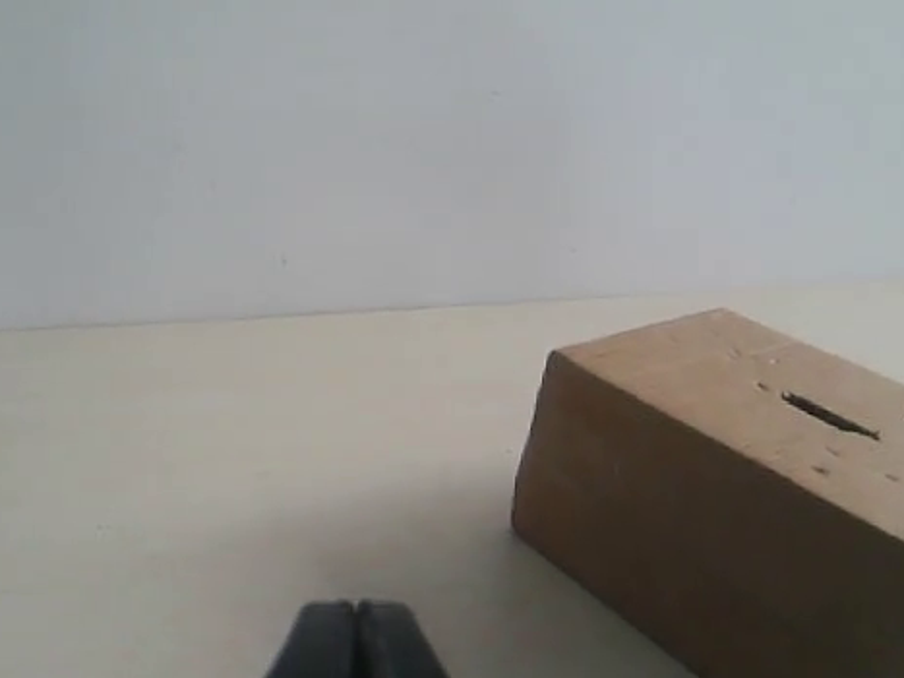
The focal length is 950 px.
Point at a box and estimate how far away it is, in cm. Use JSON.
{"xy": [765, 500], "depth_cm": 35.9}
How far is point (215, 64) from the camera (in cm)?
59.5
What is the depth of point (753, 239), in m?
0.808
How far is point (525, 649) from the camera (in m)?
0.411
